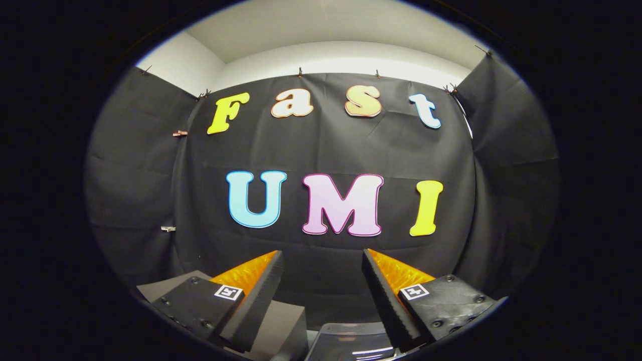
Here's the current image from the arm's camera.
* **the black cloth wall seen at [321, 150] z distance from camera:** 75 centimetres
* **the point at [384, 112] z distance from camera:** 75 centimetres
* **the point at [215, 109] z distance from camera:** 84 centimetres
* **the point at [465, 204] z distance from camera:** 67 centimetres
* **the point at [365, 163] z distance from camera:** 73 centimetres
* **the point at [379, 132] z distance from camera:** 74 centimetres
